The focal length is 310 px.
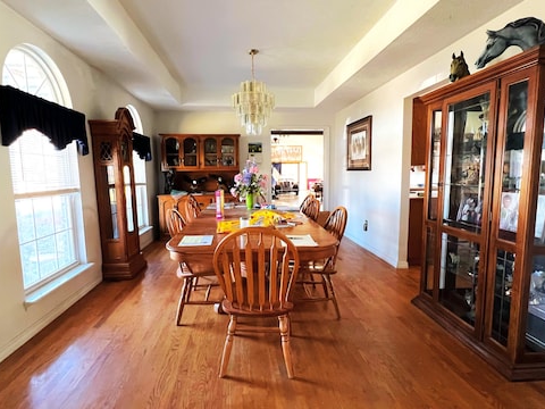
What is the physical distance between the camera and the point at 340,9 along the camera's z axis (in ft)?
8.55

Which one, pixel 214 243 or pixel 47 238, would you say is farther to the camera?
pixel 47 238

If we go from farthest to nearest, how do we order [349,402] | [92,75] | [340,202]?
[340,202] > [92,75] > [349,402]

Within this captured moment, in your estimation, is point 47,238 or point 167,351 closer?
point 167,351

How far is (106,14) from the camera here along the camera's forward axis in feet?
7.32

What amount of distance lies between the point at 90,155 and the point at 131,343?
2.02m

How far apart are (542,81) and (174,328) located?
9.13 feet

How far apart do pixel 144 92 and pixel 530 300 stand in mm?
4667

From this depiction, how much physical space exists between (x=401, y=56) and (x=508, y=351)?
255cm

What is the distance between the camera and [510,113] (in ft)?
6.02

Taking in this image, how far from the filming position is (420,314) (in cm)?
257

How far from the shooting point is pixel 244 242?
78.1 inches

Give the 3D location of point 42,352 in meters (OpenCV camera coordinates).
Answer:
(-1.54, 0.99, 2.04)

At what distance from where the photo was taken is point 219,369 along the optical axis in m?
1.86

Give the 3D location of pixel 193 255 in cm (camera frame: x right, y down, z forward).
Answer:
(-48, 31, 186)

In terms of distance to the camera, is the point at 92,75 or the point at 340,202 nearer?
the point at 92,75

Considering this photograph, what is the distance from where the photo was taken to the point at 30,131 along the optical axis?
231cm

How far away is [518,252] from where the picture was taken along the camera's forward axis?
176cm

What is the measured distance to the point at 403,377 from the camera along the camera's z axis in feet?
5.92

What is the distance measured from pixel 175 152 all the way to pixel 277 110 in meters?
2.05

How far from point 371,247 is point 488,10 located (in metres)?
3.08

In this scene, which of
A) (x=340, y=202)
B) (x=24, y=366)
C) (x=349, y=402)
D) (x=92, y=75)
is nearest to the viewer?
(x=349, y=402)

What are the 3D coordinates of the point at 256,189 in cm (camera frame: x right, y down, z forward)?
(-17, -16, 319)
